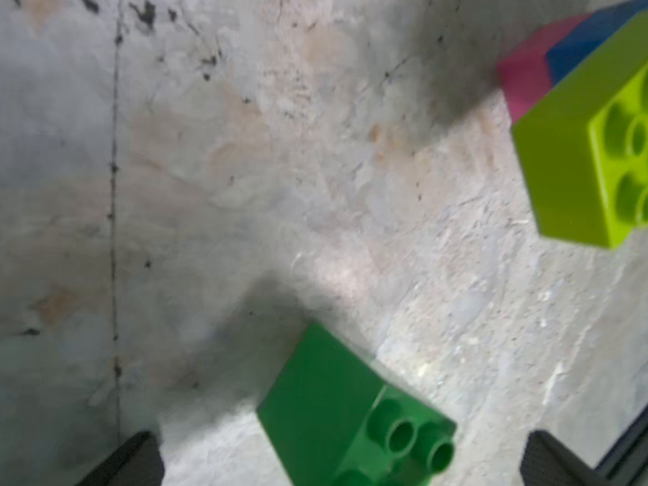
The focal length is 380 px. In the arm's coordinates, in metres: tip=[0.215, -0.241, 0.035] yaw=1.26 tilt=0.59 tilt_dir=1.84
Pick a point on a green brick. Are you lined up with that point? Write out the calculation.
Green brick: at (362, 444)
Going straight down, the gripper lands at: (342, 441)
Gap right in the image ≈ -0.001 m
Gap up in the image ≈ 0.006 m
Image right, in the arm's axes = (cos(yaw), sin(yaw)) = (cos(1.26), sin(1.26)) = (0.306, 0.952)
Image up, in the arm's axes = (-sin(yaw), cos(yaw)) = (-0.952, 0.306)
Move = gap right × image right + gap up × image up = -0.001 × (0.306, 0.952) + 0.006 × (-0.952, 0.306) = (-0.006, 0.001) m
Goal = tip + move = (0.215, -0.241) + (-0.006, 0.001) = (0.209, -0.240) m
Distance to move = √((-0.006)² + 0.001²) = 0.006 m
Lined up (within 0.02 m)? 0.006 < 0.02, so yes
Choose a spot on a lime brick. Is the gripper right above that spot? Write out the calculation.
Lime brick: at (608, 138)
Going straight down, the gripper lands at: (342, 441)
Gap right in the image ≈ 0.045 m
Gap up in the image ≈ 0.068 m
Image right, in the arm's axes = (cos(yaw), sin(yaw)) = (cos(1.26), sin(1.26)) = (0.306, 0.952)
Image up, in the arm's axes = (-sin(yaw), cos(yaw)) = (-0.952, 0.306)
Move = gap right × image right + gap up × image up = 0.045 × (0.306, 0.952) + 0.068 × (-0.952, 0.306) = (-0.051, 0.064) m
Goal = tip + move = (0.215, -0.241) + (-0.051, 0.064) = (0.164, -0.177) m
Distance to move = √((-0.051)² + 0.064²) = 0.082 m
Lined up (within 0.02 m)? 0.082 ≥ 0.02, so no
